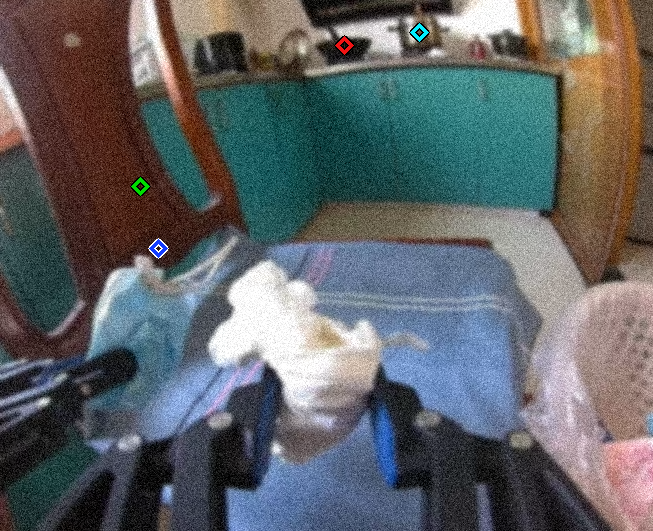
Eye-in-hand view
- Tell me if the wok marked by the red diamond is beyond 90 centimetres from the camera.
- yes
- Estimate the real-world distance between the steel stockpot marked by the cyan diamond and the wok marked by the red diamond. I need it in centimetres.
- approx. 40 centimetres
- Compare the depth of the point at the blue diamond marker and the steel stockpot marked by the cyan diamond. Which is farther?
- the steel stockpot marked by the cyan diamond
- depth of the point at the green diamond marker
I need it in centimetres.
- approx. 34 centimetres
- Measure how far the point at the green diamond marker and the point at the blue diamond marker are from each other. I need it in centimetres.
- approx. 9 centimetres
